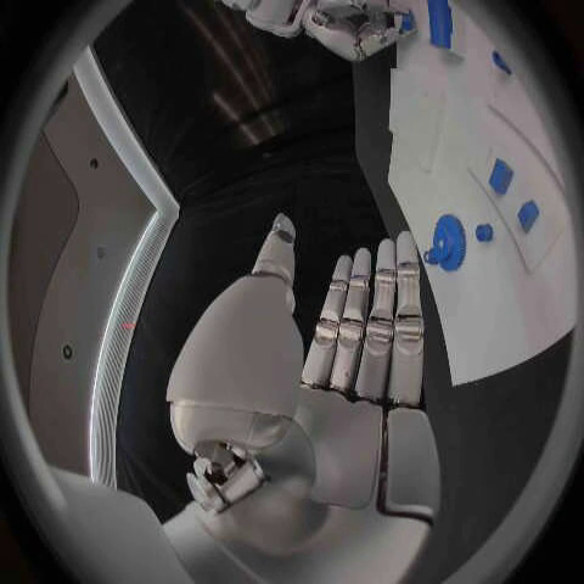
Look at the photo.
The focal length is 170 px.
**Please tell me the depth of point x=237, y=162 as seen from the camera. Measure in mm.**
1079 mm

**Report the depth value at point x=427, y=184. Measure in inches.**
7.5 in

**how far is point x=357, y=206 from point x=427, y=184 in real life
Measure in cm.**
66.0 cm

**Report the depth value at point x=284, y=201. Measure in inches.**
37.5 in

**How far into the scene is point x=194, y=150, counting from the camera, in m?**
0.976 m

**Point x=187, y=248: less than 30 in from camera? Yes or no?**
No

